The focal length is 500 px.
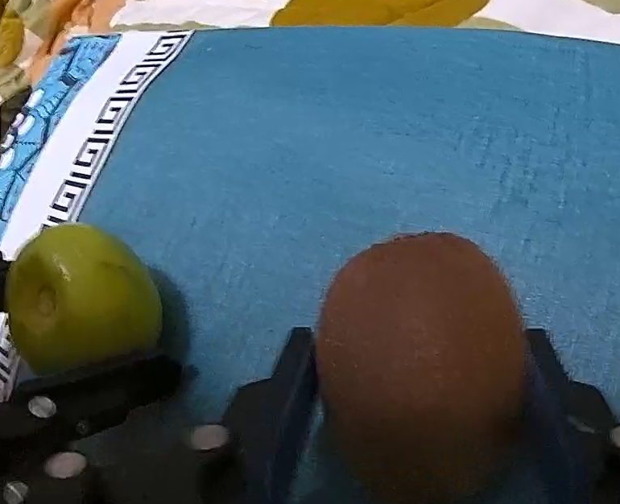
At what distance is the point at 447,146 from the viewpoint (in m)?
0.16

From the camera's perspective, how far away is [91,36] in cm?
29.5

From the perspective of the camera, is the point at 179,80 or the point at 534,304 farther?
the point at 179,80

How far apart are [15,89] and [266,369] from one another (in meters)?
0.86

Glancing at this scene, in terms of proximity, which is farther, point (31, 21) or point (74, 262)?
point (31, 21)

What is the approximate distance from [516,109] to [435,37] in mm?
53

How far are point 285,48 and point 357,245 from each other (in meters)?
0.11

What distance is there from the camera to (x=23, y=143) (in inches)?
10.54

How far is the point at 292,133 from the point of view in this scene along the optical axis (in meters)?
0.18

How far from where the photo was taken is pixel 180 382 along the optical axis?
15.6cm

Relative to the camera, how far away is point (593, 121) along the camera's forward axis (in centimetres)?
14.0

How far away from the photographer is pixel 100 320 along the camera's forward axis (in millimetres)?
134

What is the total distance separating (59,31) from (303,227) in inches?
34.33

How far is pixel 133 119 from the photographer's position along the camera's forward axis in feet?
0.75

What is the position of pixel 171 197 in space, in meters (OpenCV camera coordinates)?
(-0.057, -0.021, 0.195)

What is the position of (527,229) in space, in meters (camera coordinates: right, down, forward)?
(0.063, -0.006, 0.134)

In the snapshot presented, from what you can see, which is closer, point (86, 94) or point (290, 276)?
point (290, 276)
